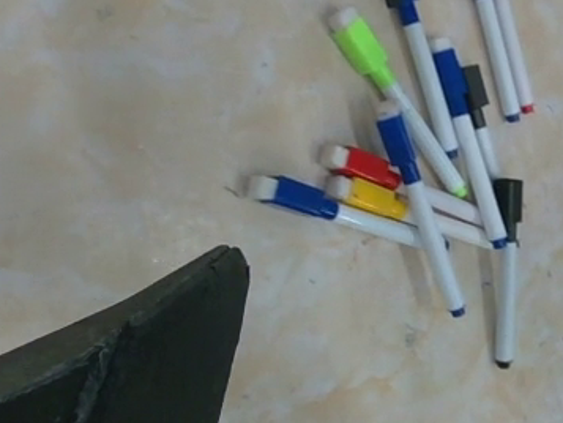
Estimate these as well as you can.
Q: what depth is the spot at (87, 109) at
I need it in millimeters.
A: 265 millimeters
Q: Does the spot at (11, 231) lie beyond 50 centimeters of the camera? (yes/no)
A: no
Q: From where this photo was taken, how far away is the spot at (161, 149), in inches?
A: 11.0 inches
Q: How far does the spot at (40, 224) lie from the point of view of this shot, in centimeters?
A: 25.9 centimeters
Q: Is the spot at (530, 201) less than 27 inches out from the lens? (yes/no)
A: yes
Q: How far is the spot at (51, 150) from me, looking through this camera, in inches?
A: 10.2 inches
